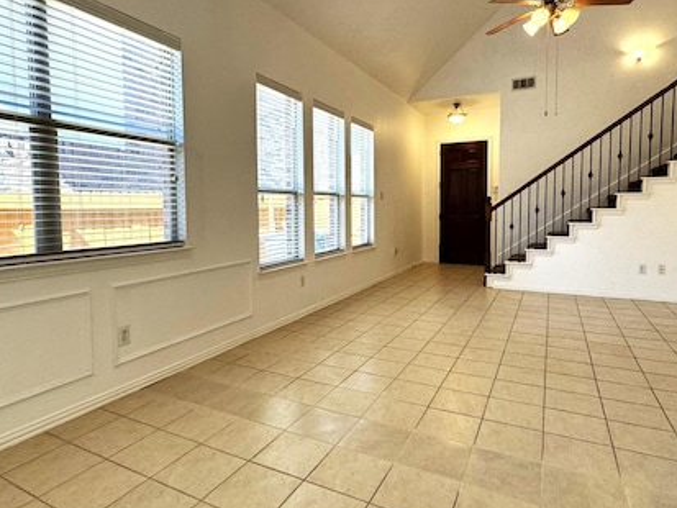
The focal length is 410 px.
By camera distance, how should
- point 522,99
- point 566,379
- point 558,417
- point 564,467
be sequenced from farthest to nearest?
point 522,99 > point 566,379 > point 558,417 > point 564,467

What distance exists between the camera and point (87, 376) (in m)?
2.43

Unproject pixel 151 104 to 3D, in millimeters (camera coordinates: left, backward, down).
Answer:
(1271, -2726, -1021)

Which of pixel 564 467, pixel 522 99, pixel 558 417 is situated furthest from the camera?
pixel 522 99

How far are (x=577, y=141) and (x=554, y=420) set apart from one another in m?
5.27

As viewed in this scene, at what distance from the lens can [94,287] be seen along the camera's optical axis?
7.97ft

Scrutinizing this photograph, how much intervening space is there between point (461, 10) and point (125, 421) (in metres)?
6.00

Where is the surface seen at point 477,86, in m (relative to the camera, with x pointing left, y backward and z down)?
(-2.23, -6.61, -2.72)

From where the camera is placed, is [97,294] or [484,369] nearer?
[97,294]

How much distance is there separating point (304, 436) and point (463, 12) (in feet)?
18.8

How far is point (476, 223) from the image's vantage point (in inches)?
317

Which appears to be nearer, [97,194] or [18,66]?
[18,66]

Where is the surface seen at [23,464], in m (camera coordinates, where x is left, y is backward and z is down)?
(1.49, -1.97, 0.99)

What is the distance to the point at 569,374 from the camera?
300 centimetres

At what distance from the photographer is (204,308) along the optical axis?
3217 millimetres

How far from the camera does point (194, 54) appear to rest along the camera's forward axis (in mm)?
2948

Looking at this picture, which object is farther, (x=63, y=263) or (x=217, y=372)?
(x=217, y=372)

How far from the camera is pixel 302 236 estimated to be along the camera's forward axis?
440 centimetres

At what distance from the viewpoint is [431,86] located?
6.87 m

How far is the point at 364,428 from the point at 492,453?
25.2 inches

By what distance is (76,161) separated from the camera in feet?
7.64

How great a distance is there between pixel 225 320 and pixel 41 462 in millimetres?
1589

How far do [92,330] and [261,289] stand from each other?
1.59 metres
